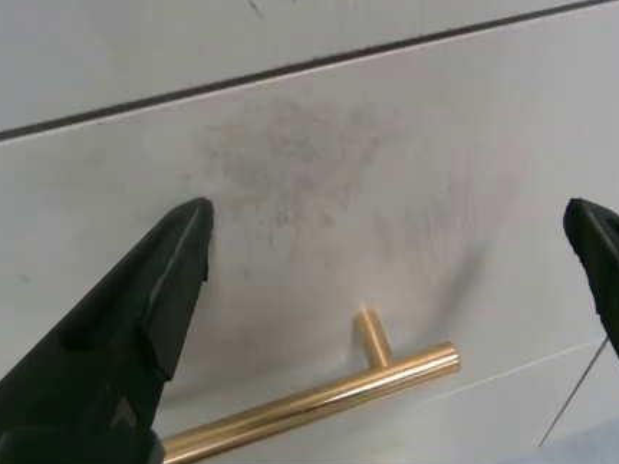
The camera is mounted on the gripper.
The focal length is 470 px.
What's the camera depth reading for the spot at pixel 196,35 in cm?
11.8 centimetres
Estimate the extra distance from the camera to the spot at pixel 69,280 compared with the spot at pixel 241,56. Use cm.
3.1 centimetres
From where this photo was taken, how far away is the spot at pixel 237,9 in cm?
11.6 centimetres
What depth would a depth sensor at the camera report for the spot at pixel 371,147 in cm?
15.7 centimetres
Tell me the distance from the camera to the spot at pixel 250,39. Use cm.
12.2 centimetres
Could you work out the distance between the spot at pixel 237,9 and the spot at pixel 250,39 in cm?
0.8 centimetres
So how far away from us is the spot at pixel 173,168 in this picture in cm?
14.2 centimetres
